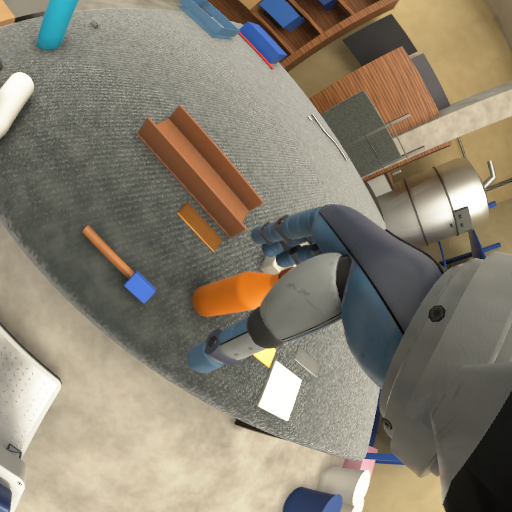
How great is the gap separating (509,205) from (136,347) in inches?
245.75

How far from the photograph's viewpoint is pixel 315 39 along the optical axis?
2.204m

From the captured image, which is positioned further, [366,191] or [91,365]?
[366,191]

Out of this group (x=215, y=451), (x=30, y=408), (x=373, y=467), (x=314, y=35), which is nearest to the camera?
(x=30, y=408)

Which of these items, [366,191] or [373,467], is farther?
[373,467]

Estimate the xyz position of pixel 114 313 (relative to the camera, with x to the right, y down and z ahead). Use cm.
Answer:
(-22.2, 9.0, 33.5)

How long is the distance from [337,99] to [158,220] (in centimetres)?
274.5

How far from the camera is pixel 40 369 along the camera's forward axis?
57.8 cm

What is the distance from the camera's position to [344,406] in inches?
28.31

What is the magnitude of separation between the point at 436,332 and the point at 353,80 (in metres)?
2.978

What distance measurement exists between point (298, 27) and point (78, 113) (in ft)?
12.342

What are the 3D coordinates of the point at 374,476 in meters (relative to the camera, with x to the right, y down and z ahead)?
(1.537, 2.859, 1.999)

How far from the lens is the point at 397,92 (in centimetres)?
194.2

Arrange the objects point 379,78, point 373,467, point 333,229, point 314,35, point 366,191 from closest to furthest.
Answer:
point 333,229, point 366,191, point 379,78, point 373,467, point 314,35

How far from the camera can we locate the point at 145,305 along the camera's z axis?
0.377 meters

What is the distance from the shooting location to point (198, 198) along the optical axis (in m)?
0.509

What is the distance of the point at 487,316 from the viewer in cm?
2.9

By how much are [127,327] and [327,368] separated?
60.9cm

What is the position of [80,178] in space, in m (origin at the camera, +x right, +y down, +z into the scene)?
(-0.307, -0.135, 0.338)

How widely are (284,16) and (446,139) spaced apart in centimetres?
247.3

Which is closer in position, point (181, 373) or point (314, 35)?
point (181, 373)

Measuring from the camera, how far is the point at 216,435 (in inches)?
45.90

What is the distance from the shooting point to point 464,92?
248.2 centimetres
